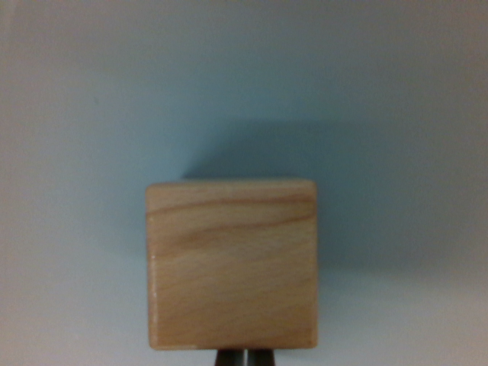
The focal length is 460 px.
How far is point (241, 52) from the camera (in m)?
0.16
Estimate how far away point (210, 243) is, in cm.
11.6
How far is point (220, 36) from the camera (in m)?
0.16
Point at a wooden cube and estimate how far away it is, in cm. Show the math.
Pixel: (232, 243)
Edges: (148, 266), (317, 263)
Apparent size = √((317 - 148)² + (266 - 263)²) = 169 px
Physical size ≈ 4.2 cm
Depth = focal length × physical size / apparent size = 460 × 4.2 / 169 = 11.4 cm
